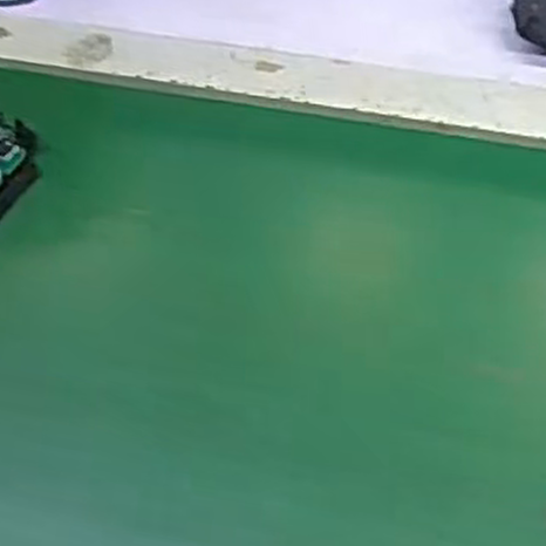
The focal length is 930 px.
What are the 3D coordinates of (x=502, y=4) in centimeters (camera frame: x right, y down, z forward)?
(16.0, -18.7, 67.8)

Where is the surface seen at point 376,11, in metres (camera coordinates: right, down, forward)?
(0.074, -0.185, 0.690)

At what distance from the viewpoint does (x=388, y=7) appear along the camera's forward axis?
0.692m

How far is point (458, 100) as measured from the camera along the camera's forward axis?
625 millimetres

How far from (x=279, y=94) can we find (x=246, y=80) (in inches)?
1.09

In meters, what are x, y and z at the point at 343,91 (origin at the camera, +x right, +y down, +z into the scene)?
(0.047, -0.119, 0.636)

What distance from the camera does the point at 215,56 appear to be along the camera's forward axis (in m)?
0.672

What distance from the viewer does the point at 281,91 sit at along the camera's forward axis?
2.093ft

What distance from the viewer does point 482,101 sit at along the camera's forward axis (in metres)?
0.624

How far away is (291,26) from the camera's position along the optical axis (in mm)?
690

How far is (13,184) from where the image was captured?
59.8 cm

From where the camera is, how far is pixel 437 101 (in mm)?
627

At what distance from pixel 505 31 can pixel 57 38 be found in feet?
1.041

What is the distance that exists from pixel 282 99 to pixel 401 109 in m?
0.079

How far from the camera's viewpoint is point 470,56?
653 millimetres

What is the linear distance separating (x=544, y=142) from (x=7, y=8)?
40.6 centimetres
